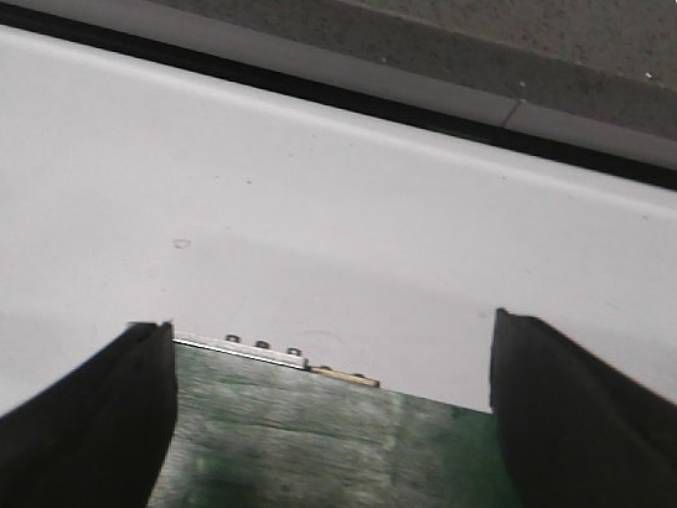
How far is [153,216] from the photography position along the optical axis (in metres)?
0.355

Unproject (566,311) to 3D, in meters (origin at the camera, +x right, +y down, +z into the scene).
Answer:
(0.137, 0.034, 0.371)

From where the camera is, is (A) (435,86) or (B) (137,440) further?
(A) (435,86)

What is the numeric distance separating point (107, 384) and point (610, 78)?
0.315 meters

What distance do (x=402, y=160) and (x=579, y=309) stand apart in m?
0.141

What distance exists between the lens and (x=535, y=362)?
10.6 cm

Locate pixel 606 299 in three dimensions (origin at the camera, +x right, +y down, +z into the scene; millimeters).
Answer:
(164, 27, 378)

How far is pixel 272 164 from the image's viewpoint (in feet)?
1.240

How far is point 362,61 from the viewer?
358 mm

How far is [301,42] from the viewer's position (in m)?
0.346

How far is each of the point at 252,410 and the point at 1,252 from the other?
0.181m

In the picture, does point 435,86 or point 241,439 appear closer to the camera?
point 241,439

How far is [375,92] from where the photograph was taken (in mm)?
393

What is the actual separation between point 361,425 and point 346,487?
2.4 centimetres

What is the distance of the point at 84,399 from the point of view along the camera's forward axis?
83 millimetres

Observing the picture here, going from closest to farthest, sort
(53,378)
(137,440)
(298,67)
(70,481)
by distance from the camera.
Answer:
(70,481), (137,440), (53,378), (298,67)

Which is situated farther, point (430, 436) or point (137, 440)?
point (430, 436)

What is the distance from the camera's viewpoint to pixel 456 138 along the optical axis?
405mm

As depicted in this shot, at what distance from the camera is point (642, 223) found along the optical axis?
40.1 centimetres

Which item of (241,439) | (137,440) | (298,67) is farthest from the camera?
(298,67)

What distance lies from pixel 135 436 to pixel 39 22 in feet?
1.241

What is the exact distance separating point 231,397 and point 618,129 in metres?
0.278

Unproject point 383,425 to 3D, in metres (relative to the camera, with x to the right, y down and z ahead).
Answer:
(0.019, 0.071, 0.260)
